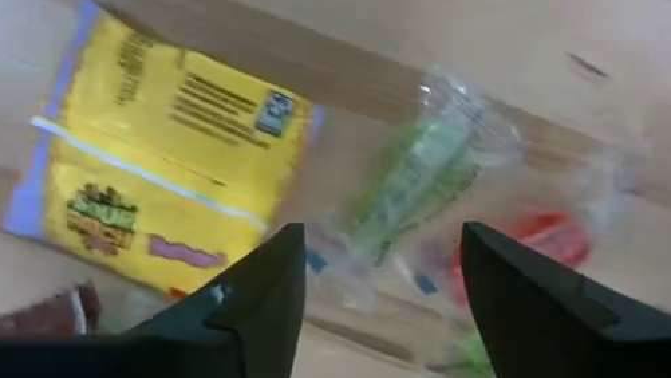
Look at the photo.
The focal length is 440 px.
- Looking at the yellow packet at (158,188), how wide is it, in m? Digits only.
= 0.077
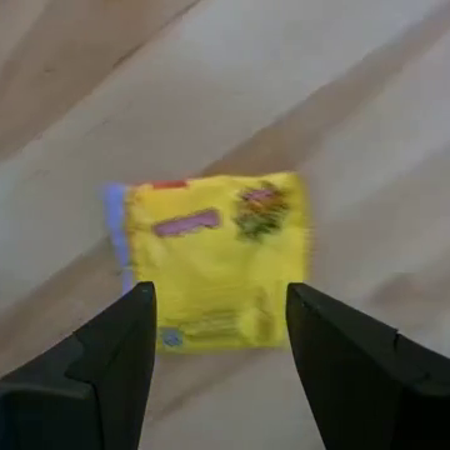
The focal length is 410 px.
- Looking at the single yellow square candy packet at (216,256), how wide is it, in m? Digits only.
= 0.078
